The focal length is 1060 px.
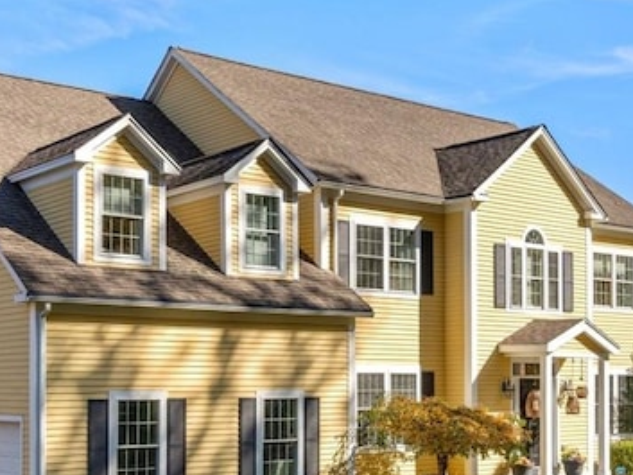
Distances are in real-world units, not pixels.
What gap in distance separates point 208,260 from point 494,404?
26.5ft

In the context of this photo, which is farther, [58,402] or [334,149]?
[334,149]

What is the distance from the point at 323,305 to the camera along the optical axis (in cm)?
2005

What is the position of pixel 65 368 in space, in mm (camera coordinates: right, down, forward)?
(-3994, 2079, 16656)

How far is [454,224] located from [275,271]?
5.55 meters

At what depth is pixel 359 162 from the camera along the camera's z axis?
2364 cm

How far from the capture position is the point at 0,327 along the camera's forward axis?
17.4m

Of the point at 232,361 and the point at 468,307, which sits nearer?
the point at 232,361

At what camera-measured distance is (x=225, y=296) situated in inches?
736

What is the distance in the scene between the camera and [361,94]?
29008 millimetres

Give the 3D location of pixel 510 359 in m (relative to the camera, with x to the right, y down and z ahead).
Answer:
(4.40, 2.78, 24.52)

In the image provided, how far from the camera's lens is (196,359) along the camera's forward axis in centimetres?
1841

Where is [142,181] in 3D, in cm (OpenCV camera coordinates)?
(-306, -98, 1866)

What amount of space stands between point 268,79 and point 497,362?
8877 mm

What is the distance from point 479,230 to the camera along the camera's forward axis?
24159mm

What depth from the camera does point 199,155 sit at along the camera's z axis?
2461cm

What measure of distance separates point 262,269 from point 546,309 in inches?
336

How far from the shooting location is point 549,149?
84.2 ft

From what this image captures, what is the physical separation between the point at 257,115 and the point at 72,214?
697 cm

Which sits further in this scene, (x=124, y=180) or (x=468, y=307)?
(x=468, y=307)

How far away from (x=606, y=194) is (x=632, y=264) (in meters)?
2.39
